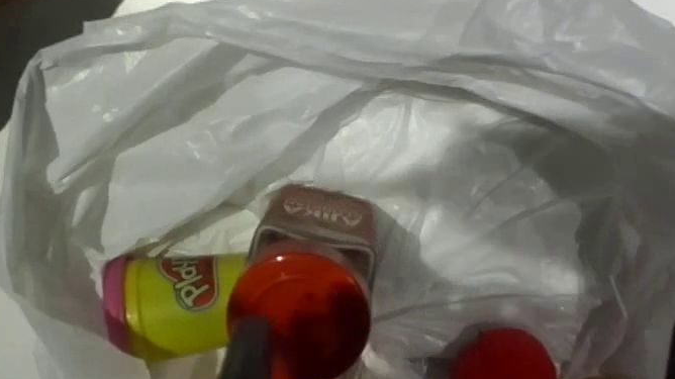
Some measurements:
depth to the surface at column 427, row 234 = 317 millimetres.
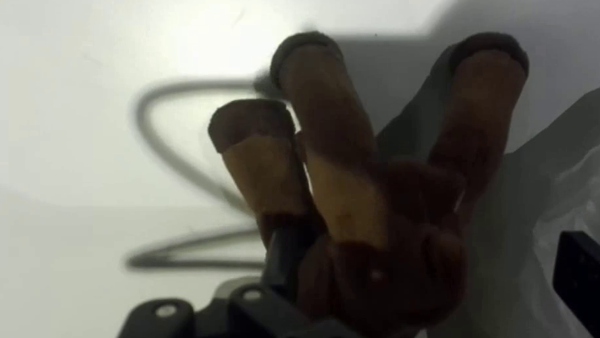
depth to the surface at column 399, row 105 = 221 millimetres.
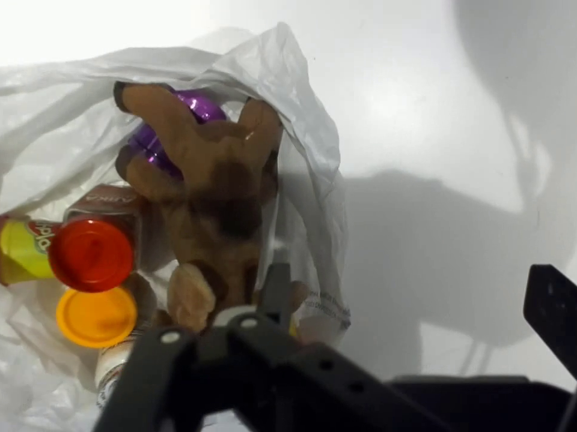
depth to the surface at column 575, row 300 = 122 millimetres.
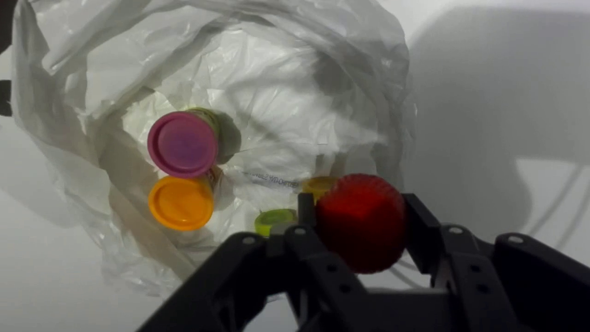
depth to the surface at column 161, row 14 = 224 millimetres.
